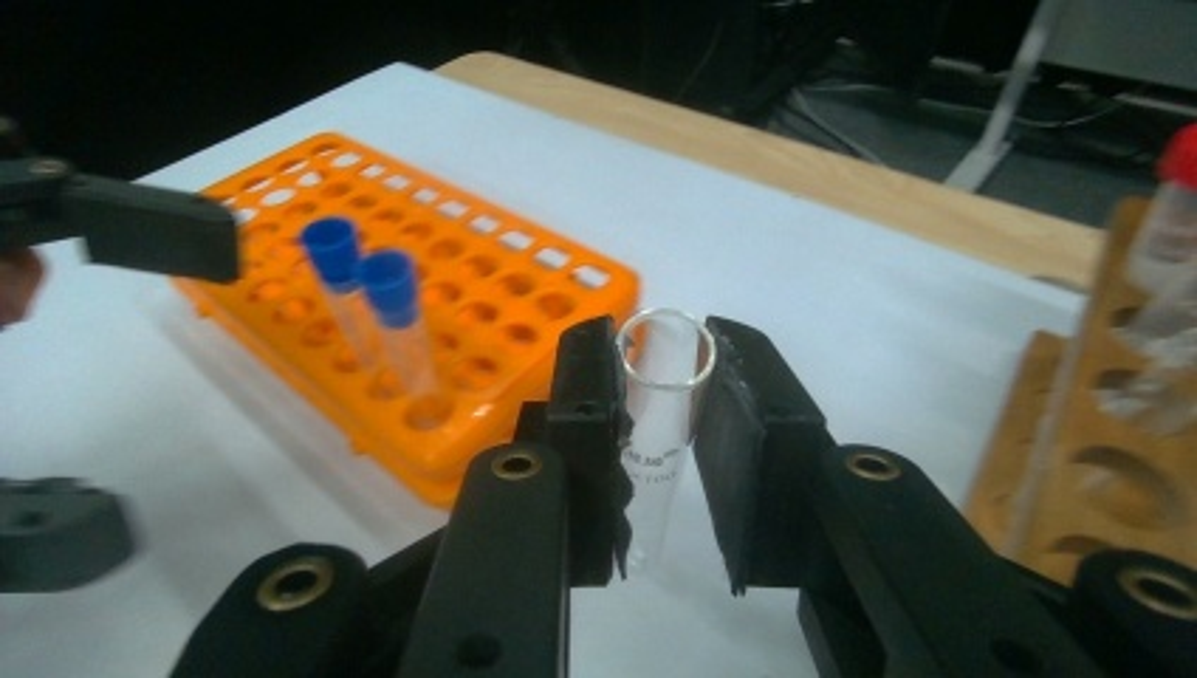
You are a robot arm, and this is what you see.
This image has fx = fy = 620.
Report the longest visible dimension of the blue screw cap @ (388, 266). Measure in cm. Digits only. 2.1
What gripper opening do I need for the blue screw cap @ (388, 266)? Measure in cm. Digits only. 1.2
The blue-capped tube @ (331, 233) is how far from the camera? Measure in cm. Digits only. 17.8
